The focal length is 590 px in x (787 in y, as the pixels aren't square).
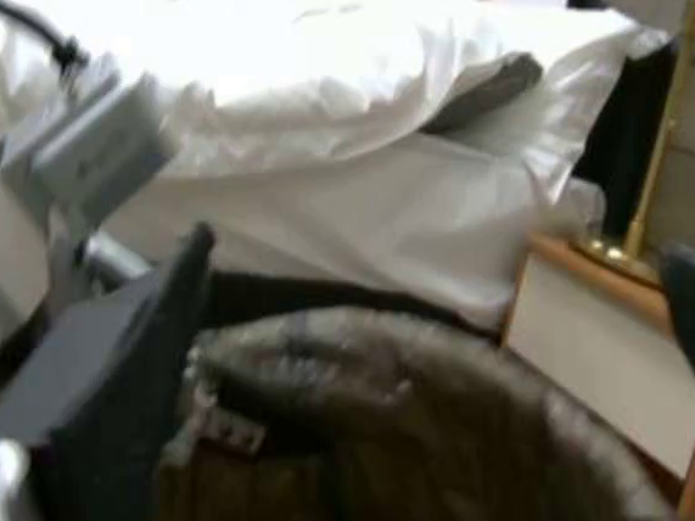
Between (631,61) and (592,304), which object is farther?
(631,61)

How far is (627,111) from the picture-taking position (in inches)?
46.75

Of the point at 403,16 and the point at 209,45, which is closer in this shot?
the point at 209,45

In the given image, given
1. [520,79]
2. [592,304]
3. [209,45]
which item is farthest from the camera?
[520,79]

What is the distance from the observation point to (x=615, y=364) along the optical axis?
86.0 centimetres

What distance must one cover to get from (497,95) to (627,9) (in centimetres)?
25.1

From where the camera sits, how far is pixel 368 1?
99.9cm

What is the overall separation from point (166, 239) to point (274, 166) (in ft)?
0.494

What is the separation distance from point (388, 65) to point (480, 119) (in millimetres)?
326

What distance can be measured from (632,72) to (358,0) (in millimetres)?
590

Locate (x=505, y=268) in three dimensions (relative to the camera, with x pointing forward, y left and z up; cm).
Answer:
(105.5, -28.6, -1.1)

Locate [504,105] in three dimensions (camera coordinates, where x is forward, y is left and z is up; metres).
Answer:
(1.133, -0.304, 0.225)

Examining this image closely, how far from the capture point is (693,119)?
1082 millimetres

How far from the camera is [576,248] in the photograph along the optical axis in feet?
3.293

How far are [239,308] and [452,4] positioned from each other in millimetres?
526

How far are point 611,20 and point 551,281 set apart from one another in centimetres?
47.1

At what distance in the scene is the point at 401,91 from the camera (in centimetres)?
87.4

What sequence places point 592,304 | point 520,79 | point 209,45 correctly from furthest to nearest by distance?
point 520,79
point 592,304
point 209,45

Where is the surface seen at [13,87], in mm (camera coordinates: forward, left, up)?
(616, 331, 129)

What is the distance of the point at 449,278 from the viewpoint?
994mm

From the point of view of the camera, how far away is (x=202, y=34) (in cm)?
75.5

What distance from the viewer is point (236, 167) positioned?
74.2 centimetres
